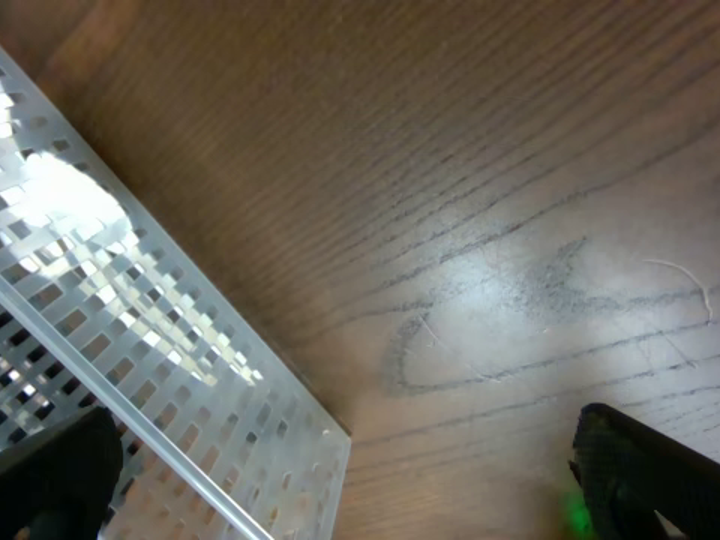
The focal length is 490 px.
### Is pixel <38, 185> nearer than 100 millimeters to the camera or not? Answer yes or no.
no

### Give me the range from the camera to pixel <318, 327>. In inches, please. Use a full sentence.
Looking through the camera, pixel <318, 327> is about 10.2 inches away.

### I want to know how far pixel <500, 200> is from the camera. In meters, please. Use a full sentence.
In camera coordinates, pixel <500, 200> has a depth of 0.200 meters.

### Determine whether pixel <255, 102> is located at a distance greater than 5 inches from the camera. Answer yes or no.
yes

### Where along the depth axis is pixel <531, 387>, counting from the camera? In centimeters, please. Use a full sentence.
Looking through the camera, pixel <531, 387> is about 24.3 centimeters away.

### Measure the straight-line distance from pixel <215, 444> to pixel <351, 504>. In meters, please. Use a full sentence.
Taking depth into account, pixel <215, 444> and pixel <351, 504> are 0.155 meters apart.

